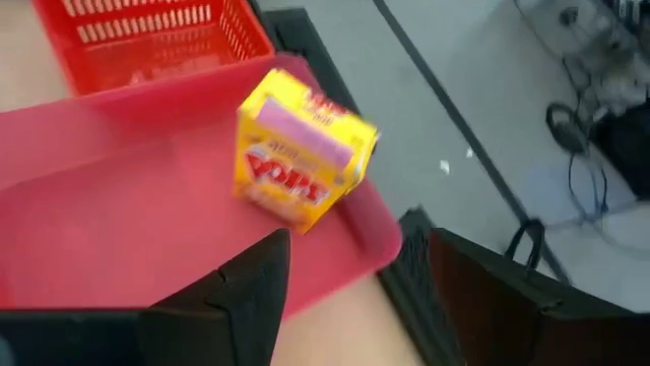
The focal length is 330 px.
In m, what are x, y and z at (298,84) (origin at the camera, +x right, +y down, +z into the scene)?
(-0.016, -0.055, 0.182)

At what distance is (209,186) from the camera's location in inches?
10.86

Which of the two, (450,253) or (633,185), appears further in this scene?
(633,185)

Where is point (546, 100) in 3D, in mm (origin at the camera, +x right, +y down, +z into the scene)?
(1216, -464, 1803)

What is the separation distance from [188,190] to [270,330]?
21.4 cm

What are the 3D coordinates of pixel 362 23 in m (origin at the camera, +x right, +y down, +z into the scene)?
(0.174, -0.795, 1.627)

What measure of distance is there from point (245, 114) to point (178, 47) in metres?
0.195

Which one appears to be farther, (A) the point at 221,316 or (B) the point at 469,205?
(B) the point at 469,205

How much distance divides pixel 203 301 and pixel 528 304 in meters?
0.061

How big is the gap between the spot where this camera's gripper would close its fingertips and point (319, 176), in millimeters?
86

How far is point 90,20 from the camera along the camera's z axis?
27.1cm

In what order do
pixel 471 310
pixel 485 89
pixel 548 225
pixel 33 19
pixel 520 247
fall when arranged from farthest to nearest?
1. pixel 485 89
2. pixel 548 225
3. pixel 520 247
4. pixel 33 19
5. pixel 471 310

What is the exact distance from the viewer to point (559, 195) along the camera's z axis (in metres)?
1.549

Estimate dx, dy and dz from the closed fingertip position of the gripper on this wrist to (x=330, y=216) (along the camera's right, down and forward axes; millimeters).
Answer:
(-7, 10, 188)

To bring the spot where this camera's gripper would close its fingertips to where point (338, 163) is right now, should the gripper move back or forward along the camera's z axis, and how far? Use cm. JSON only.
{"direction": "forward", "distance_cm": 6.4}

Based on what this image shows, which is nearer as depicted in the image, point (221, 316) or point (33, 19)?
point (221, 316)

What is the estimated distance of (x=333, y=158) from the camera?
172 mm

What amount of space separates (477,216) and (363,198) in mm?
1268

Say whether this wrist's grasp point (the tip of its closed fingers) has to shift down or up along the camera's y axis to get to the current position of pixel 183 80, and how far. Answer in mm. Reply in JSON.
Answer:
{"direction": "up", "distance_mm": 95}

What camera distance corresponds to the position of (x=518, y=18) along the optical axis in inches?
80.37

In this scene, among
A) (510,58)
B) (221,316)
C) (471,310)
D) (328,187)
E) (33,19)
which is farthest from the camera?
(510,58)

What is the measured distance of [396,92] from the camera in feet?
4.957

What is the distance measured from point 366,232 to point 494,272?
20.5 centimetres

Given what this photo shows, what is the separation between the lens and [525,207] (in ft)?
4.784

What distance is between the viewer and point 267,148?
19.2 centimetres

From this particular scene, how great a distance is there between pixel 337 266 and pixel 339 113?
15.1 centimetres

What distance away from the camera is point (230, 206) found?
0.275 meters
